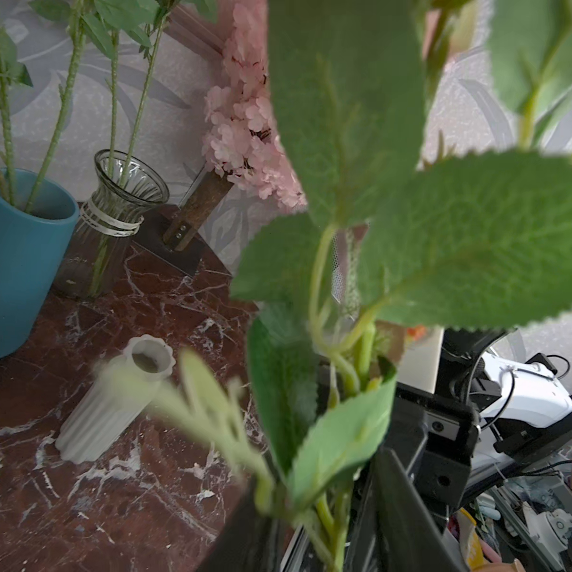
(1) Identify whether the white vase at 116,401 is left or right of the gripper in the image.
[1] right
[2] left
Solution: [2]
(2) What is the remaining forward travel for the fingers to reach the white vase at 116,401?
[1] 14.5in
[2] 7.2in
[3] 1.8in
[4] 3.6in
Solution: [2]
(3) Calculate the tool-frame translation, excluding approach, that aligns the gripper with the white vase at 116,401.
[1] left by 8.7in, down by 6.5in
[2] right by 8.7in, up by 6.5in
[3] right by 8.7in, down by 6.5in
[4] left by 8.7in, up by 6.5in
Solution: [1]
